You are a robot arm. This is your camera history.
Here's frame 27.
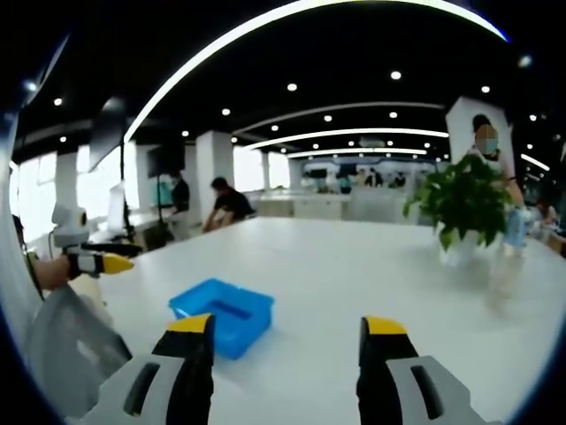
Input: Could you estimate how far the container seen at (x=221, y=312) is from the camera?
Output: 1.1 feet.
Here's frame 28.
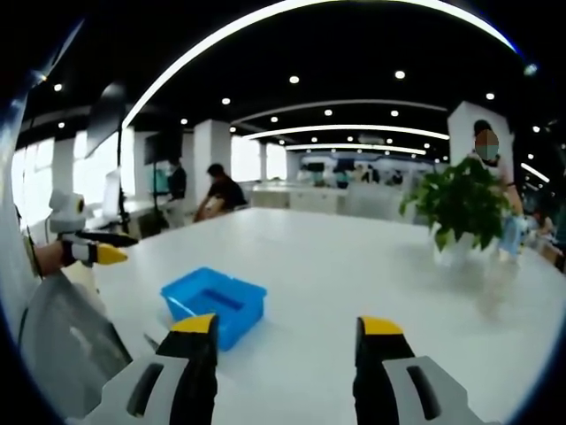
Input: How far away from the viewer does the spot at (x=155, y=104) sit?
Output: 7.4 feet.
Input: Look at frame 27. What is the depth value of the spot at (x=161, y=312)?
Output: 1.0 feet.
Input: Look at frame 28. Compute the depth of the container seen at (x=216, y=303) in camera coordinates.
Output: 1.1 feet.
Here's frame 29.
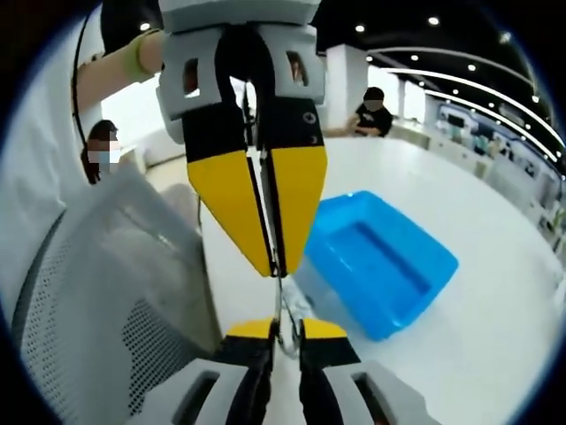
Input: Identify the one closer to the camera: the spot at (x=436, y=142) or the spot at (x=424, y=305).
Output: The spot at (x=424, y=305).
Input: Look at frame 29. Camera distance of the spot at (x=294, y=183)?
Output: 0.2 feet.
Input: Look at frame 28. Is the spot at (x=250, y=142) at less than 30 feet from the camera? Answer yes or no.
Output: Yes.
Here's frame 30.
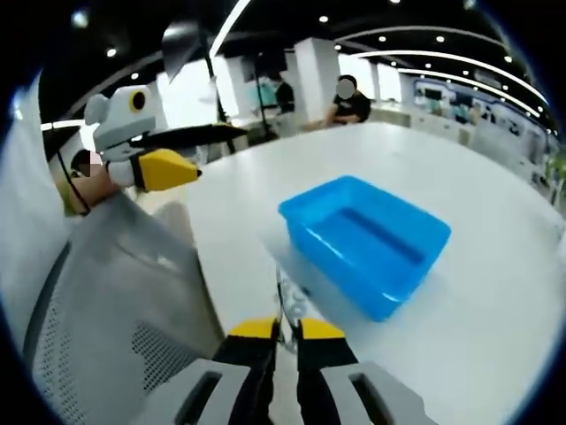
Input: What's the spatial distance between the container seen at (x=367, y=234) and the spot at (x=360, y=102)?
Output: 6.7 feet.
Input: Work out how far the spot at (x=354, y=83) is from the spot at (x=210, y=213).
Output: 6.4 feet.
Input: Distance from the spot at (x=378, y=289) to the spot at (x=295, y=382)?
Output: 0.3 feet.
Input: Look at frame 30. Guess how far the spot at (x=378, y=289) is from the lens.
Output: 0.4 feet.
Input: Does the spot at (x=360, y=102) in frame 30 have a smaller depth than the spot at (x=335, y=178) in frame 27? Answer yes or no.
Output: Yes.
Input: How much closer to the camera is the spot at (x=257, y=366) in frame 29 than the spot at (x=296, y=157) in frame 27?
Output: 17.3 feet.
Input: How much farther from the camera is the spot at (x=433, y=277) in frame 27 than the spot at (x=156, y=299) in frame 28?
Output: 0.2 feet.
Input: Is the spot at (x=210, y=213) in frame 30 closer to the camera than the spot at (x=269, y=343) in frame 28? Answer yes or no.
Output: No.
